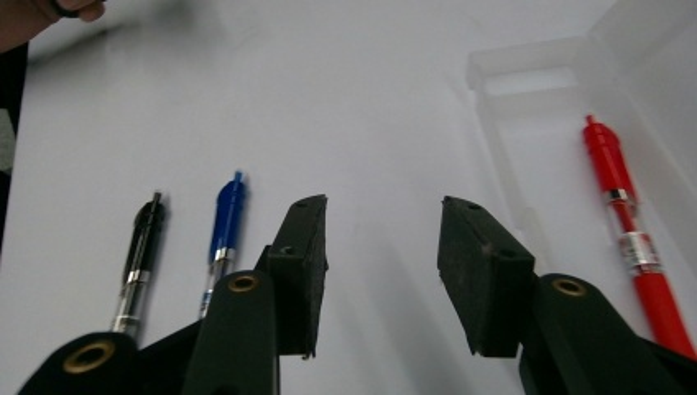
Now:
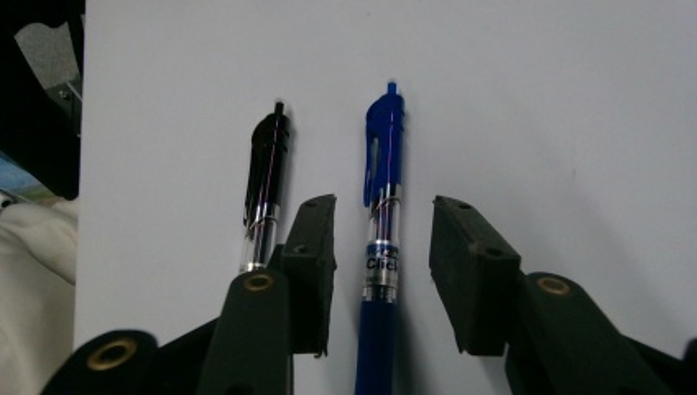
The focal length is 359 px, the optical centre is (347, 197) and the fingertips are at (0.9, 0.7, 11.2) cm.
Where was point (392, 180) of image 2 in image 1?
[228, 244]
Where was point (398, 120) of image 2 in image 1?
[238, 200]
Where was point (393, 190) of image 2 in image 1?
[227, 252]
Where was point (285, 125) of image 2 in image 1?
[159, 210]
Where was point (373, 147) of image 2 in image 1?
[219, 220]
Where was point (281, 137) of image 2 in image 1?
[156, 220]
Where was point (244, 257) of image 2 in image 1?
[116, 312]
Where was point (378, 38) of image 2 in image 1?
[239, 136]
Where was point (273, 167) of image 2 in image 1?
[146, 243]
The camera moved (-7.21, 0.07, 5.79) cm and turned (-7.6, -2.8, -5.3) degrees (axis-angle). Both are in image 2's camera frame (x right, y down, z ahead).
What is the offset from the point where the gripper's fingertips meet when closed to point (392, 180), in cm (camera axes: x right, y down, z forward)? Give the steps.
In image 1: (228, 244)
Lens distortion: small
Without the rotation = (228, 244) rotated by (7.6, 2.8, 5.3) degrees = (246, 186)
Disparity in x = 246 - 392 = -146 px
Pixels from centre = 246 - 347 = -101 px
Depth = (focal length * move right - pixels from centre * move ahead) / disparity = (359 * (-7.21) - (-101) * 5.79) / (-146) = (-2588.39 - (-584.79)) / (-146) = -2003.6 / (-146) = 13.7 cm
Right of the camera = (x - centre x) * depth / focal length = (392 - 347) * 13.7 / 359 = 1.7 cm
Down from the camera = (y - centre y) * depth / focal length = (180 - 197) * 13.7 / 359 = -0.6 cm
From the fingertips = (right, down, depth) - fingertips = (1.7, -0.6, 13.7) - (0.9, 0.7, 11.2) = (0.8, -1.3, 2.5) cm
Between the fingers? no
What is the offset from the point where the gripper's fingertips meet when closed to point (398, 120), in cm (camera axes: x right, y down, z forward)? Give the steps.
In image 1: (238, 200)
Lens distortion: small
Without the rotation = (238, 200) rotated by (7.6, 2.8, 5.3) degrees = (258, 143)
Disparity in x = 258 - 398 = -140 px
Pixels from centre = 258 - 347 = -89 px
Depth = (focal length * move right - pixels from centre * move ahead) / disparity = (359 * (-7.21) - (-89) * 5.79) / (-140) = (-2588.39 - (-515.31)) / (-140) = -2073.08 / (-140) = 14.8 cm
Right of the camera = (x - centre x) * depth / focal length = (398 - 347) * 14.8 / 359 = 2.1 cm
Down from the camera = (y - centre y) * depth / focal length = (120 - 197) * 14.8 / 359 = -3.2 cm
From the fingertips = (right, down, depth) - fingertips = (2.1, -3.2, 14.8) - (0.9, 0.7, 11.2) = (1.2, -3.9, 3.6) cm
Between the fingers? no
